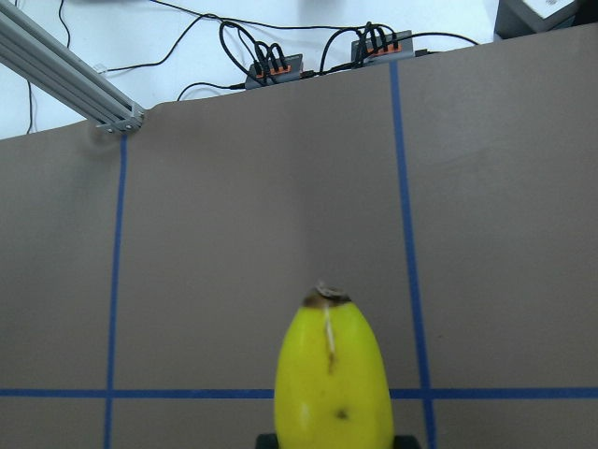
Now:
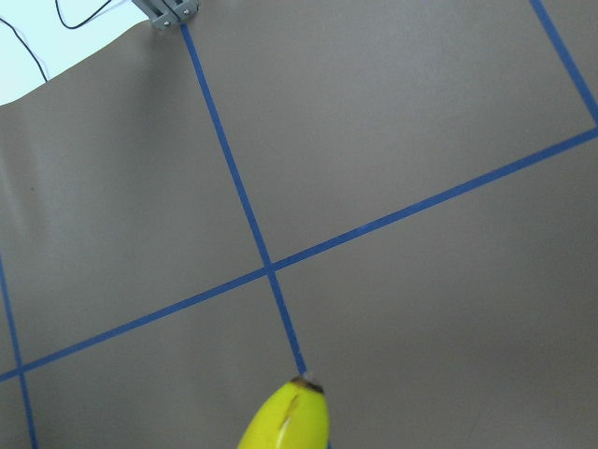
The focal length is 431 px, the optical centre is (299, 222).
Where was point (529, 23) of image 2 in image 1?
[396, 256]
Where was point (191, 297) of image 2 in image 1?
[39, 390]
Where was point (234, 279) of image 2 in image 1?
[78, 389]
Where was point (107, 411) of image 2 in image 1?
out of view
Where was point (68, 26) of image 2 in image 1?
hidden
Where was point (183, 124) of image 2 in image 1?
[92, 227]
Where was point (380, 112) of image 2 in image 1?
[245, 287]
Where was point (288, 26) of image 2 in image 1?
[203, 172]
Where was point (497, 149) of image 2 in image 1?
hidden
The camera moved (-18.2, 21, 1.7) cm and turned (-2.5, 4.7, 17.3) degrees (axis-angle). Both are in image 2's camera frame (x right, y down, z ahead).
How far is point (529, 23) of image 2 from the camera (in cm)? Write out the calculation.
In image 1: (396, 256)
Lens distortion: small
Without the rotation = (396, 256) rotated by (2.5, -4.7, -17.3) degrees = (363, 212)
Parallax in y = 212 − 23 = 189 px
Pixels from centre = 212 − 222 = -10 px
Depth = (focal length × move down − pixels from centre × move ahead) ÷ parallax = (431 × 21 − (-10) × 1.7) ÷ 189 = (9051 − (-17)) ÷ 189 = 9068 ÷ 189 = 48.0 cm
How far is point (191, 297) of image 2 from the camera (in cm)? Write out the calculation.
In image 1: (39, 390)
Lens distortion: small
Without the rotation = (39, 390) rotated by (2.5, -4.7, -17.3) degrees = (57, 453)
Parallax in y = 453 − 297 = 156 px
Pixels from centre = 453 − 222 = 231 px
Depth = (focal length × move down − pixels from centre × move ahead) ÷ parallax = (431 × 21 − 231 × 1.7) ÷ 156 = (9051 − 392.7) ÷ 156 = 8658.3 ÷ 156 = 55.5 cm
